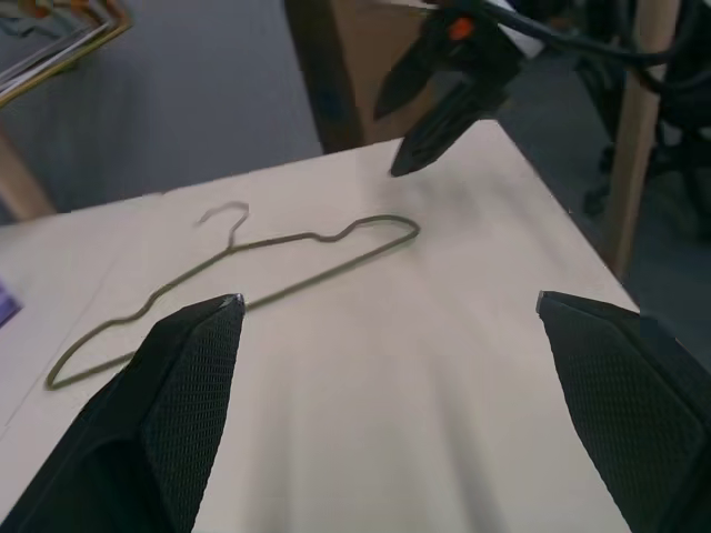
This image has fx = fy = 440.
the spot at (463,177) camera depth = 14.9 in
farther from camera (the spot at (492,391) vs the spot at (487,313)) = the spot at (487,313)
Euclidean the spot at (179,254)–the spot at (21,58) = 14.4 in
